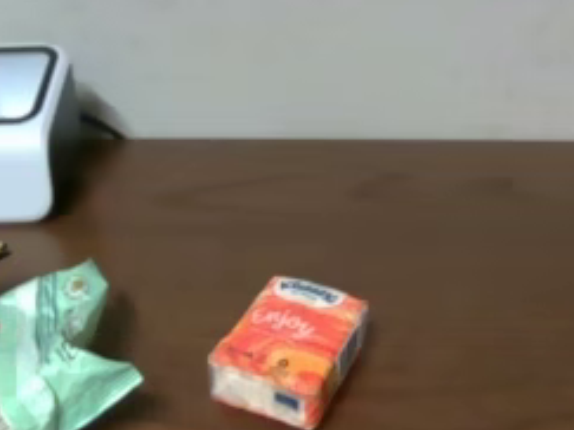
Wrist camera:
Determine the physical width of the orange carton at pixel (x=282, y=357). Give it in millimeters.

53 mm

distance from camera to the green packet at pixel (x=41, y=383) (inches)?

12.3 in

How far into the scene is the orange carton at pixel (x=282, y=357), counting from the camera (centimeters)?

33.1 cm

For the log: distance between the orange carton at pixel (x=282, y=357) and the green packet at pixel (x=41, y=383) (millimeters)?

100 mm

